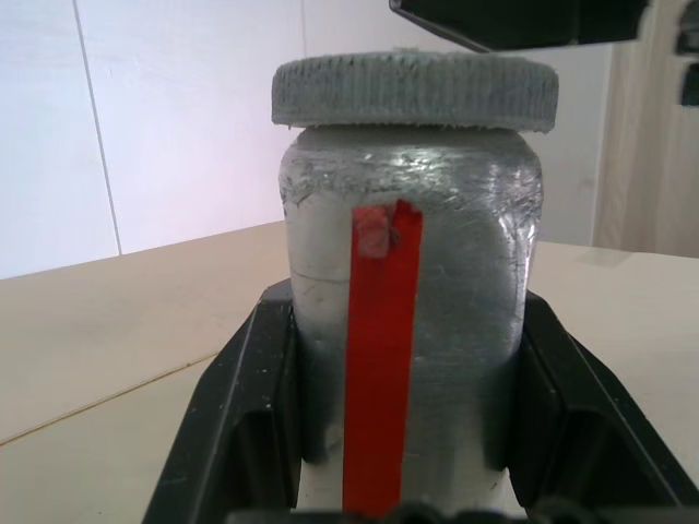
Of the spot at [208, 333] and the jar at [410, 318], the camera is closer to the jar at [410, 318].
Of the spot at [127, 149] and the spot at [523, 165], the shallower in depth is the spot at [523, 165].
From the lens, the spot at [378, 400] is about 6.3 centimeters away.
Between the spot at [199, 355] and the spot at [319, 178], the one that comes first in depth is the spot at [319, 178].
From the viewpoint of this photo, the spot at [477, 142] is 6.1 centimeters away.
The actual distance between the jar at [410, 318] and the spot at [127, 149] is close to 68.3 centimeters.
